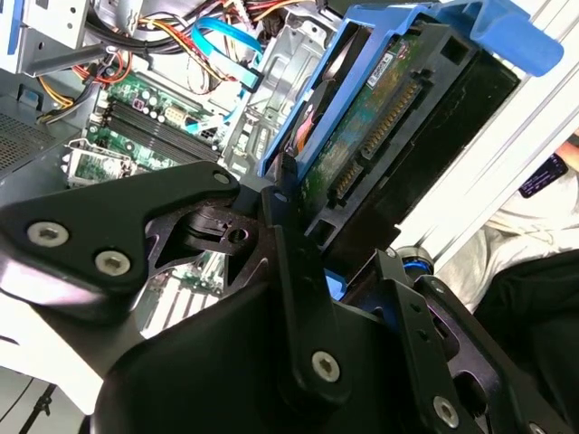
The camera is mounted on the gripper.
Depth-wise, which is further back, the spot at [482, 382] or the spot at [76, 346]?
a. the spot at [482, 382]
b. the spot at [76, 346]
a.
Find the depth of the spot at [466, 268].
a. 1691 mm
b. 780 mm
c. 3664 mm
b.
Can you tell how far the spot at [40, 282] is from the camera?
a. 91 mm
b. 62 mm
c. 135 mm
b.
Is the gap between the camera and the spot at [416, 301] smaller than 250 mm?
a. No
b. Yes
b.
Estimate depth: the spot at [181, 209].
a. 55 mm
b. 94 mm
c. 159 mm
b.
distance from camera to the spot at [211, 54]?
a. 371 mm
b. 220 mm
b.
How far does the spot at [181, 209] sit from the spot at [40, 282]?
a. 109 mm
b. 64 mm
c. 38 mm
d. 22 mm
c.
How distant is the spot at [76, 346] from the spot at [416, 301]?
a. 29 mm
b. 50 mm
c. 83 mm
c.
